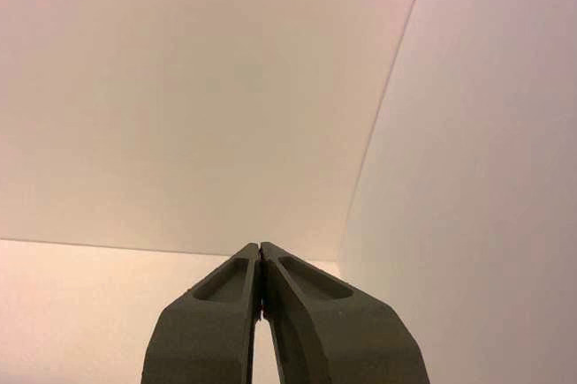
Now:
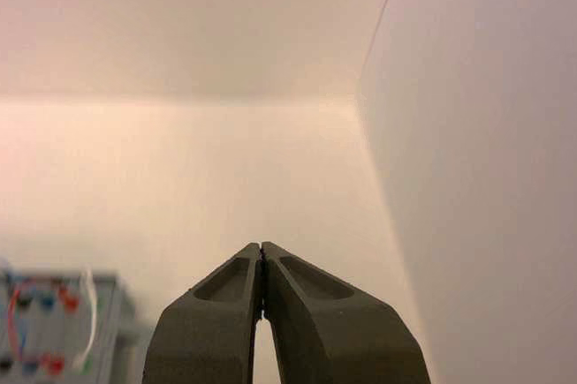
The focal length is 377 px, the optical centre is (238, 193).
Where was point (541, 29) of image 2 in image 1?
[473, 205]
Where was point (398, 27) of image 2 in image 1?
[370, 193]
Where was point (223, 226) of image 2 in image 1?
hidden
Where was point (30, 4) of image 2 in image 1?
[69, 160]
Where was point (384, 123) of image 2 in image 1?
[366, 273]
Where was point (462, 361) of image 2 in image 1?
out of view
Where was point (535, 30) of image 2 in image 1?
[469, 205]
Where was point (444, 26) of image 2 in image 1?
[404, 196]
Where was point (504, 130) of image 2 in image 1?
[462, 284]
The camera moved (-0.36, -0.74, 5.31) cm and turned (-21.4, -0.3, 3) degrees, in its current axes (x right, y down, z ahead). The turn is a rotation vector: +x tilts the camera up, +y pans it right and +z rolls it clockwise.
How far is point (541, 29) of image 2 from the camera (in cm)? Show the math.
In image 1: (473, 205)
Lens distortion: small
Corrected for the turn = (473, 205) rotated by (21.4, 0.3, -3) degrees = (488, 45)
Disparity in x = 488 - 541 = -53 px
Pixels from centre = 488 - 238 = 250 px
Depth = (focal length * move right - pixels from centre * move ahead) / disparity = (377 * (-0.36) - 250 * 5.31) / (-53) = (-135.72 - 1327.5) / (-53) = -1463.22 / (-53) = 27.6 cm
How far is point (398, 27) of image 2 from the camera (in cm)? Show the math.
In image 1: (370, 193)
Lens distortion: small
Corrected for the turn = (370, 193) rotated by (21.4, 0.3, -3) degrees = (379, 37)
Disparity in x = 379 - 398 = -19 px
Pixels from centre = 379 - 238 = 141 px
Depth = (focal length * move right - pixels from centre * move ahead) / disparity = (377 * (-0.36) - 141 * 5.31) / (-19) = (-135.72 - 748.71) / (-19) = -884.43 / (-19) = 46.5 cm
